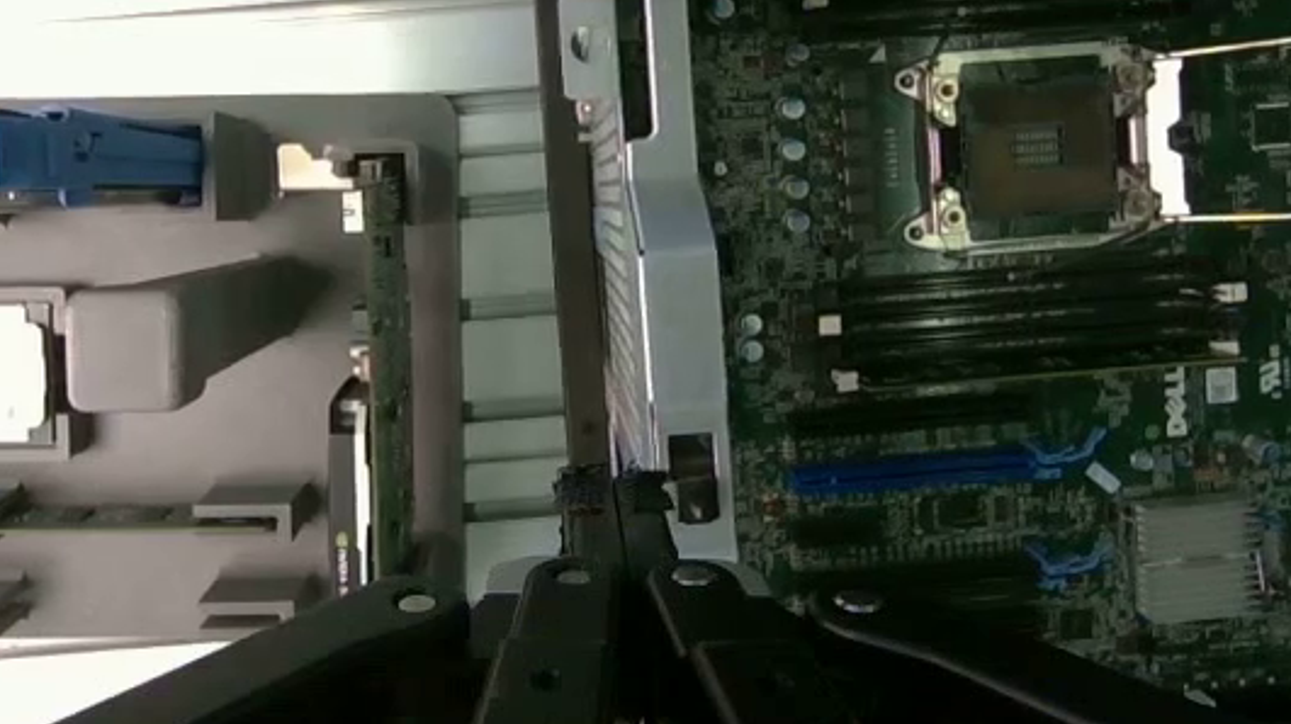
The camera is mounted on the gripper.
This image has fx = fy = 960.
(1) Jaw opening for the CPU socket?
Solution: About 8.2 centimetres across.
